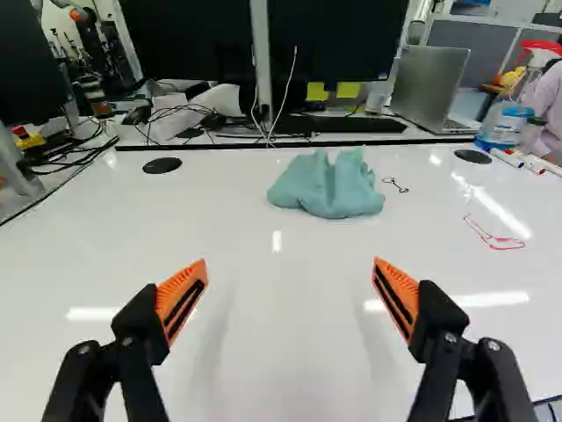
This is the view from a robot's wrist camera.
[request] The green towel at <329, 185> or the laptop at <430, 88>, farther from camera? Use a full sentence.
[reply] As for the green towel at <329, 185> and the laptop at <430, 88>, the farther away is the laptop.
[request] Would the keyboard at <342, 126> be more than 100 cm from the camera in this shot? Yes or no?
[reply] no
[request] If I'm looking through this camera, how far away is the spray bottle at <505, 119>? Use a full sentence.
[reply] The distance between the camera and the spray bottle at <505, 119> comes out to 55.4 cm.
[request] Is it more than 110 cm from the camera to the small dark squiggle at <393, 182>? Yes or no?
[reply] no
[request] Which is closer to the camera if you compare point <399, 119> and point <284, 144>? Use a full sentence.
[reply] Measured from the camera, the closer of point <399, 119> and point <284, 144> is point <284, 144>.
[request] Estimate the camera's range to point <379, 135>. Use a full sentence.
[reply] Judging by eye, point <379, 135> is 68.3 cm from the camera.
